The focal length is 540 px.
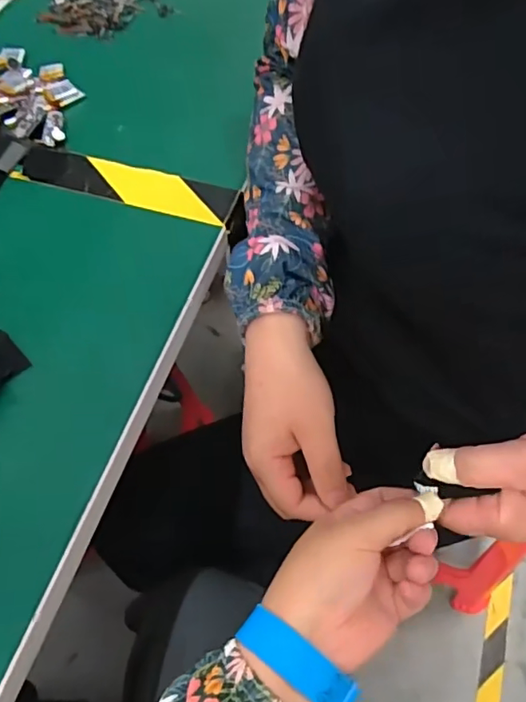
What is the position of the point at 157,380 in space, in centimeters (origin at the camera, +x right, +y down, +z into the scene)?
(-6.7, 2.0, 35.6)

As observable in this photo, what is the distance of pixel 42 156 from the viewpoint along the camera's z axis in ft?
1.507

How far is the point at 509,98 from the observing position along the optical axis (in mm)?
267

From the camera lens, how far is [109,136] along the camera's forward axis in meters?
0.475

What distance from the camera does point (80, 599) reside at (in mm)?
956

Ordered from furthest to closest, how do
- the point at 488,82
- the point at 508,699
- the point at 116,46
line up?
1. the point at 508,699
2. the point at 116,46
3. the point at 488,82

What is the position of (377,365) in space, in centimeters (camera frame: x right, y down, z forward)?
(7.5, 1.0, 34.8)

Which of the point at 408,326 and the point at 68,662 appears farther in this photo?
the point at 68,662

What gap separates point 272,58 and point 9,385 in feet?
0.936

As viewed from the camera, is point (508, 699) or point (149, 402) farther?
point (508, 699)

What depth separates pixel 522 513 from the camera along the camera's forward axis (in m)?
0.271

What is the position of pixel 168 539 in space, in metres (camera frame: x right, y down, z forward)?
(-0.112, 0.226, 0.637)

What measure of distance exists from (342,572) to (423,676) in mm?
811

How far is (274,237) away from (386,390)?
124 millimetres

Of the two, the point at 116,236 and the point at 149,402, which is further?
the point at 116,236

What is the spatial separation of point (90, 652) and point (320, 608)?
0.881 metres

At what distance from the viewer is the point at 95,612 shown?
3.191 ft

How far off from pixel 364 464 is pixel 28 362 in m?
0.230

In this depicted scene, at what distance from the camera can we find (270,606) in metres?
0.263

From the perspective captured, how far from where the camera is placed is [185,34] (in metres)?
0.556

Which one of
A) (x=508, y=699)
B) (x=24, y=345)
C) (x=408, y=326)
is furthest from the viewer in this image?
(x=508, y=699)

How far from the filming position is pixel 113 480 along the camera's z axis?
0.324m

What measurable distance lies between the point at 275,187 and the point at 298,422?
0.541 ft
